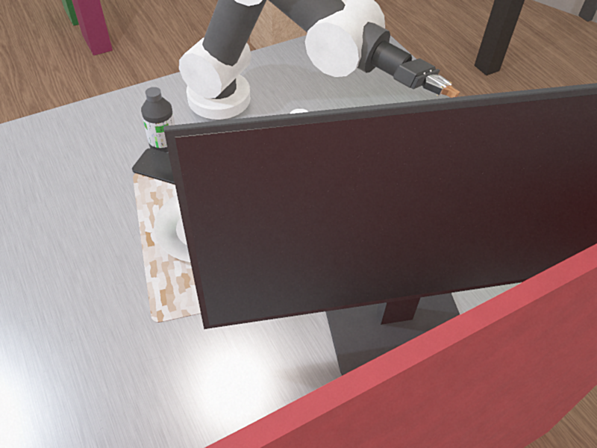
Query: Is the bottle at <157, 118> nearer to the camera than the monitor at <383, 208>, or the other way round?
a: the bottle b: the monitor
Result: b
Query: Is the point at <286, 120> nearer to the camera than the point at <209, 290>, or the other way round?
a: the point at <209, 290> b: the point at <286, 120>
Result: b
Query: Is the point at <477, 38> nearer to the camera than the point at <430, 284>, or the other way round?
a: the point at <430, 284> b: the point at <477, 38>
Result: a
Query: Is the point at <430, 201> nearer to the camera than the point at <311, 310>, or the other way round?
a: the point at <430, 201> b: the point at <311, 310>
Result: a
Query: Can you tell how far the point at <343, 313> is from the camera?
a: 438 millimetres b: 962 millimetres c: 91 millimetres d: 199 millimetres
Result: b
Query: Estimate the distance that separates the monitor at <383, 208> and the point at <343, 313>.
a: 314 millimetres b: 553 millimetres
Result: a
